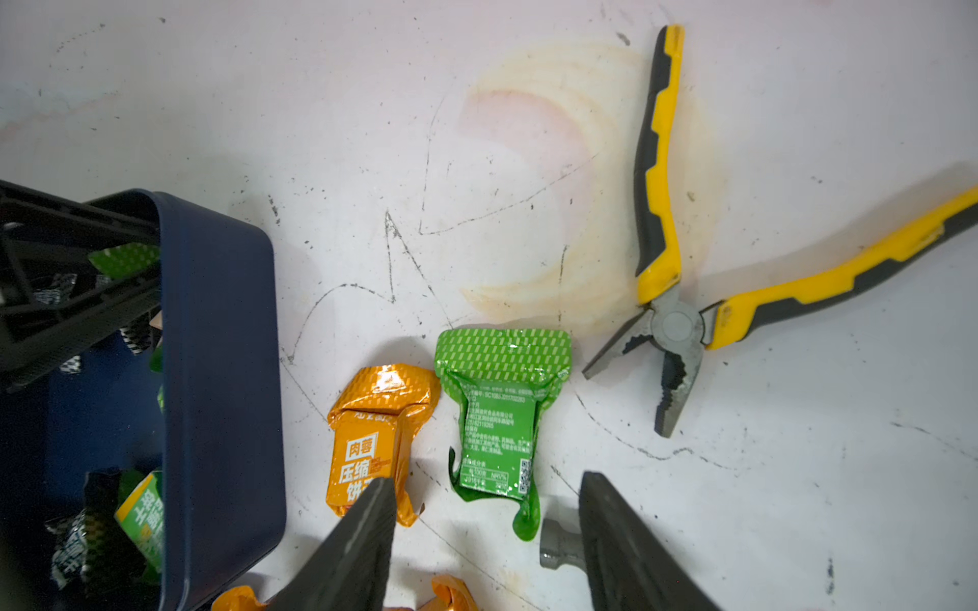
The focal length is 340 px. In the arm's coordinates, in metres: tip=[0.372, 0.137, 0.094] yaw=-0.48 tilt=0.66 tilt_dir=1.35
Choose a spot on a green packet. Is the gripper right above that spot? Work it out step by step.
Green packet: pixel (504, 370)
Spot straight below the gripper: (512, 446)
Offset right in the image ~ -0.005 m
Offset up in the image ~ 0.031 m
Image right, in the arm's axes = (cos(yaw), sin(yaw)) = (cos(-0.48), sin(-0.48)) = (0.887, -0.462)
Image up, in the arm's axes = (-sin(yaw), cos(yaw)) = (0.462, 0.887)
Move = offset right * image right + offset up * image up = -0.005 * (0.887, -0.462) + 0.031 * (0.462, 0.887) = (0.010, 0.030) m
Goal = tip + move = (0.372, 0.137) + (0.010, 0.030) = (0.382, 0.167) m
Length of the move = sqrt(0.010**2 + 0.030**2) = 0.032 m
Lined up (within 0.02 m)? 0.032 >= 0.02, so no
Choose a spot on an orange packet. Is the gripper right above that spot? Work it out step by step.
Orange packet: pixel (382, 410)
Spot straight below the gripper: (512, 446)
Offset right in the image ~ -0.067 m
Offset up in the image ~ 0.012 m
Image right, in the arm's axes = (cos(yaw), sin(yaw)) = (cos(-0.48), sin(-0.48)) = (0.887, -0.462)
Image up, in the arm's axes = (-sin(yaw), cos(yaw)) = (0.462, 0.887)
Move = offset right * image right + offset up * image up = -0.067 * (0.887, -0.462) + 0.012 * (0.462, 0.887) = (-0.054, 0.042) m
Goal = tip + move = (0.372, 0.137) + (-0.054, 0.042) = (0.318, 0.179) m
Length of the move = sqrt((-0.054)**2 + 0.042**2) = 0.068 m
Lined up (within 0.02 m)? 0.068 >= 0.02, so no
